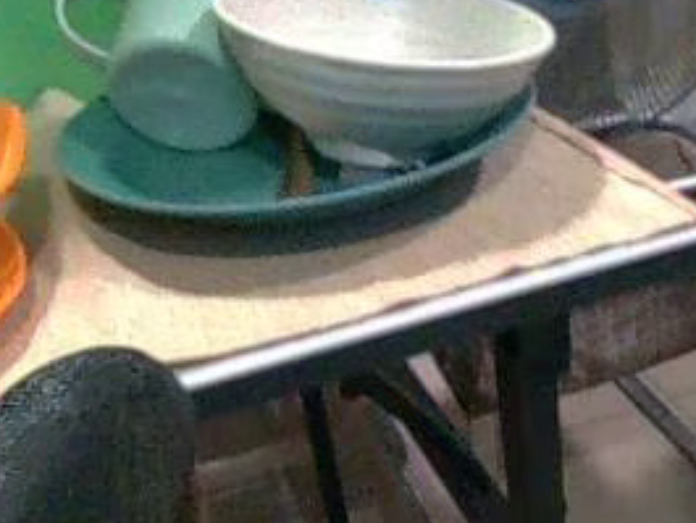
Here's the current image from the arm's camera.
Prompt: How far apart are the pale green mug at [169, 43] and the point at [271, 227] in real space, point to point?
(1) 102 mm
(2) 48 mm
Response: (1) 102 mm

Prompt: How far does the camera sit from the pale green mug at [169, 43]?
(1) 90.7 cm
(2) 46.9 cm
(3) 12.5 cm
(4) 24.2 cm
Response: (2) 46.9 cm

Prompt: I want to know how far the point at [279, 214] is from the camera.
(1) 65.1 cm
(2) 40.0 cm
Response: (2) 40.0 cm

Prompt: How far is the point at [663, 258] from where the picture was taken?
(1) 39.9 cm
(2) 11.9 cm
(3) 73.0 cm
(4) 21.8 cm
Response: (1) 39.9 cm

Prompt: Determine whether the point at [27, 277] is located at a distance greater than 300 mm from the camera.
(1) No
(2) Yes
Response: (2) Yes

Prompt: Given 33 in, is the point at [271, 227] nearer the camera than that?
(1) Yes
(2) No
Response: (1) Yes

